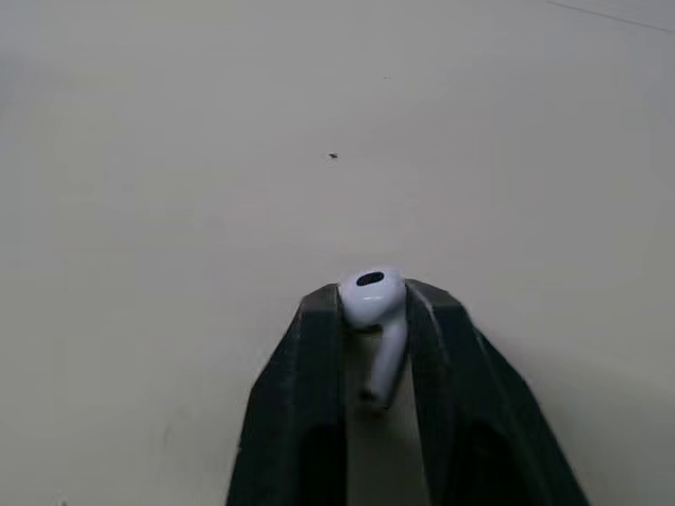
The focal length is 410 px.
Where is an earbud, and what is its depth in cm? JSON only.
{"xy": [373, 294], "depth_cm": 9.0}
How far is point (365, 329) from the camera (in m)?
0.092
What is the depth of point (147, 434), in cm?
9.3
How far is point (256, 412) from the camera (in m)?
0.062
